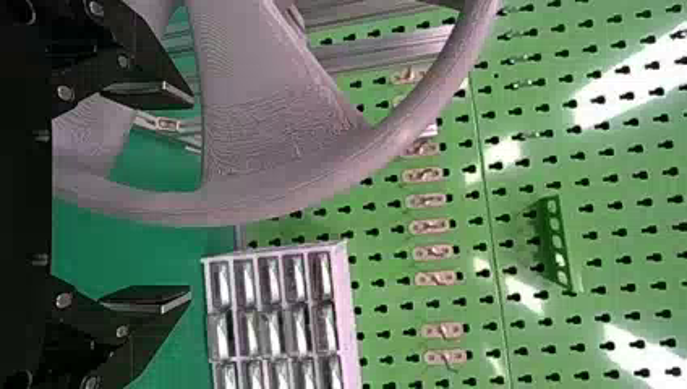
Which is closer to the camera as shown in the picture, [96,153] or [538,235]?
[96,153]

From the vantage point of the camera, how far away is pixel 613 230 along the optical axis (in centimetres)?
62.8

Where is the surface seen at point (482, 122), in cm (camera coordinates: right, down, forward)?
(26.2, -14.5, 66.9)

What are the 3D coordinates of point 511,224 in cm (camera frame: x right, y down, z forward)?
(31.0, 5.0, 65.3)

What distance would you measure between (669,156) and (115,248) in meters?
0.888

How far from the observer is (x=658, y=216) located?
2.033 feet

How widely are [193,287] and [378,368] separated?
1.231 ft

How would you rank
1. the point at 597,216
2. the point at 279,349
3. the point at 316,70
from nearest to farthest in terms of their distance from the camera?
the point at 316,70
the point at 279,349
the point at 597,216

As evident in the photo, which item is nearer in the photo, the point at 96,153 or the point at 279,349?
the point at 96,153

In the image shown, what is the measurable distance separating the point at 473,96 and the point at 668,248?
0.438m

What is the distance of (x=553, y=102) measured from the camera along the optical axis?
65.4 centimetres

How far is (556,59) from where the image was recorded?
65.7 cm

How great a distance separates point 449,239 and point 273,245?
350mm

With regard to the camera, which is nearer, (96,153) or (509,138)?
(96,153)

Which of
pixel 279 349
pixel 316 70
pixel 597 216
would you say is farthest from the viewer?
pixel 597 216

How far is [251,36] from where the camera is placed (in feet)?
0.516

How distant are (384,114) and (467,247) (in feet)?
0.994

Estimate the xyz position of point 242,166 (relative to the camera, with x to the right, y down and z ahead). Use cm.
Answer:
(-5.0, -1.5, 17.0)

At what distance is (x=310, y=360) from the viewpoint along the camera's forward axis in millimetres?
532

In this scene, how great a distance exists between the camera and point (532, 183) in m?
0.651

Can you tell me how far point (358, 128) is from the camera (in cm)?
16.6

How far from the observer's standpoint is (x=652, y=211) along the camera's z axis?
2.039ft

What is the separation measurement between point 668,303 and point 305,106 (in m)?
0.773
